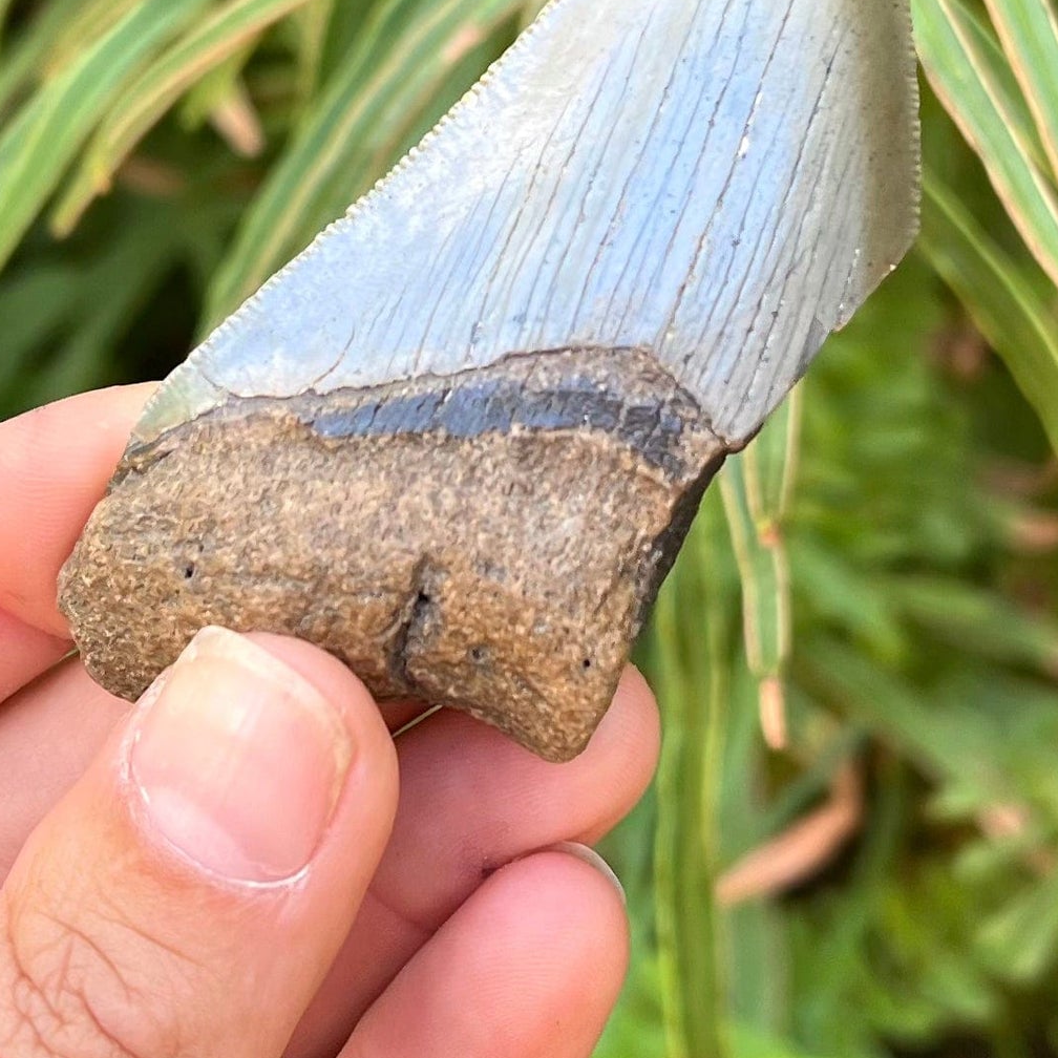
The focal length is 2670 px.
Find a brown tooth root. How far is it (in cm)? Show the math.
Position in the image: (410, 534)
Endpoints: (60, 577), (701, 499)
Size in the image = sqrt((701 - 60)**2 + (577 - 499)**2) = 646 px
Actual size ~ 4.5 cm
Distance = focal length * actual size / size in the image = 2670 * 4.5 / 646 = 18.6 cm
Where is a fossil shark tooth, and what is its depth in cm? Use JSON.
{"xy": [544, 309], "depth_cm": 19.0}
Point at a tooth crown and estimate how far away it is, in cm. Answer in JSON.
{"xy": [640, 160], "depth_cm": 19.1}
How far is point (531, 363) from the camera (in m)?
0.189
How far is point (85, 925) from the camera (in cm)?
17.3
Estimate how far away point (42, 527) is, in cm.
21.3
